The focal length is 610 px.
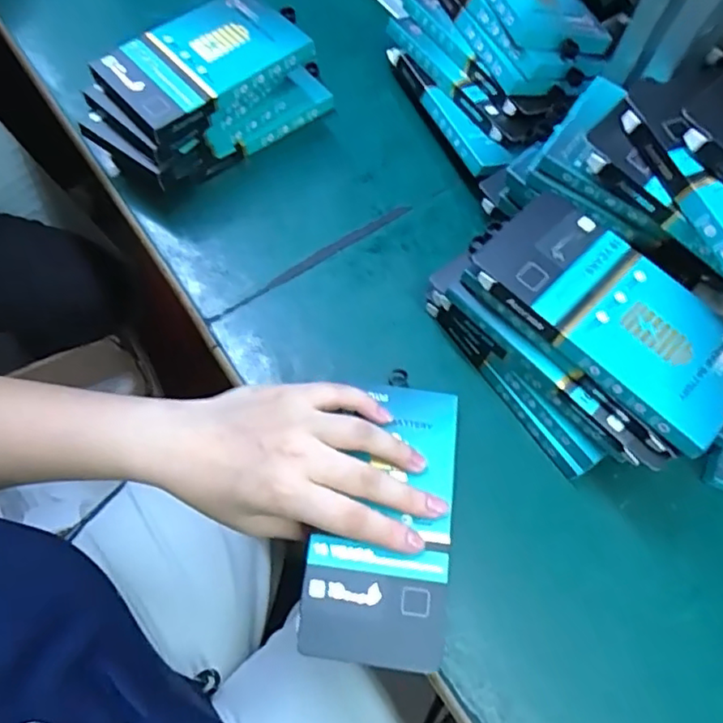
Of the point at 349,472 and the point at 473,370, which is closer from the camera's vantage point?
the point at 349,472

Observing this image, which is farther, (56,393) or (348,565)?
(56,393)

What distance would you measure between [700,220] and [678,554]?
0.190 m

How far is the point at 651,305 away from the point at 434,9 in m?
0.297

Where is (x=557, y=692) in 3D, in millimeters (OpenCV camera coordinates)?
(104, 176, 330)

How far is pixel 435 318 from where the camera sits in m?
0.403

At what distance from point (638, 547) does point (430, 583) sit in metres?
0.127

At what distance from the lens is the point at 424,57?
1.511 feet

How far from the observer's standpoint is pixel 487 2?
0.436 meters

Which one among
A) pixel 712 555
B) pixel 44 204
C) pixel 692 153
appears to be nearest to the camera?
pixel 692 153

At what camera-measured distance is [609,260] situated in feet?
1.111

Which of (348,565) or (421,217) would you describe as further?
(421,217)

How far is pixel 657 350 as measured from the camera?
1.049 ft

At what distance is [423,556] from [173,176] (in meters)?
0.296

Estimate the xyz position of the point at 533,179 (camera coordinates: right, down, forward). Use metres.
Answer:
(0.105, -0.111, 0.364)

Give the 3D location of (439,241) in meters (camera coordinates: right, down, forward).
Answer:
(0.056, -0.085, 0.428)

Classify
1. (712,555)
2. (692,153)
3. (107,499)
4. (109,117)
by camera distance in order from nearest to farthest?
(692,153)
(712,555)
(109,117)
(107,499)

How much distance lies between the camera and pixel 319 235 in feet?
1.406

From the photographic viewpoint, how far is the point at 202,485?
1.102ft

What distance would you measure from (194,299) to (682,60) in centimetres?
32.9

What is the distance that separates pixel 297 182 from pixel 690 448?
0.315 meters

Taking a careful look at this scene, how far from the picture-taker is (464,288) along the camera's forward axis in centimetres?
36.1

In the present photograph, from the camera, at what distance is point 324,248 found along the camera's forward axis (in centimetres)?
42.6
